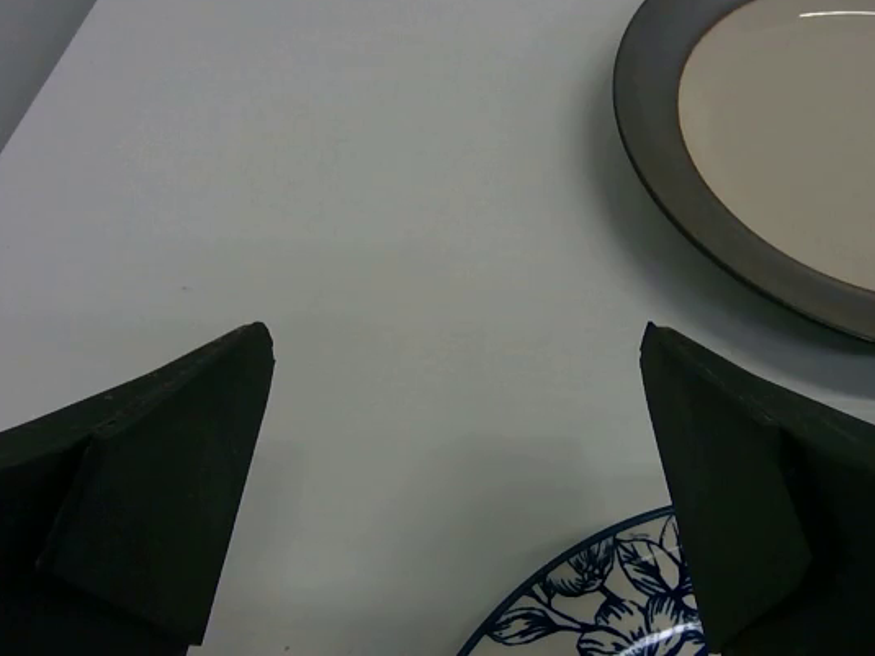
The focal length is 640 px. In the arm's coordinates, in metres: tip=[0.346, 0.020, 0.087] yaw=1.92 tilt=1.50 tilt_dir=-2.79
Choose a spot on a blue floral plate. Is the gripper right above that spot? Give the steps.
Blue floral plate: at (615, 597)
Spot straight below the gripper: (484, 457)
Gap right in the picture ≈ 0.037 m
Gap up in the picture ≈ -0.044 m
Picture right, in the arm's axes = (cos(yaw), sin(yaw)) = (cos(1.92), sin(1.92)) = (-0.342, 0.940)
Picture up, in the arm's axes = (-sin(yaw), cos(yaw)) = (-0.940, -0.342)
Move = gap right × picture right + gap up × picture up = 0.037 × (-0.342, 0.940) + (-0.044) × (-0.940, -0.342) = (0.029, 0.050) m
Goal = tip + move = (0.346, 0.020) + (0.029, 0.050) = (0.375, 0.070) m
Distance to move = √(0.029² + 0.050²) = 0.058 m
Lined up (within 0.02 m)? 0.058 ≥ 0.02, so no
